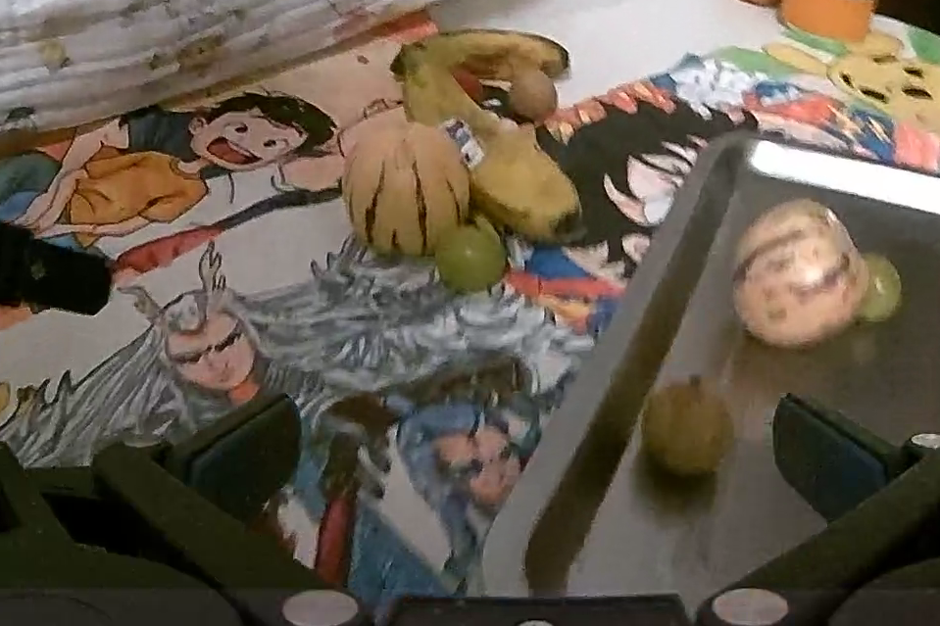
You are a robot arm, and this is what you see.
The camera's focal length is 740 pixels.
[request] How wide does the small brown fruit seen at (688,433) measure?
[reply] about 2.7 centimeters
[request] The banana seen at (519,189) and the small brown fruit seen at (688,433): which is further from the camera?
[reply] the banana
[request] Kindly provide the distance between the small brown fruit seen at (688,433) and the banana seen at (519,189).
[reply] about 12.2 centimeters
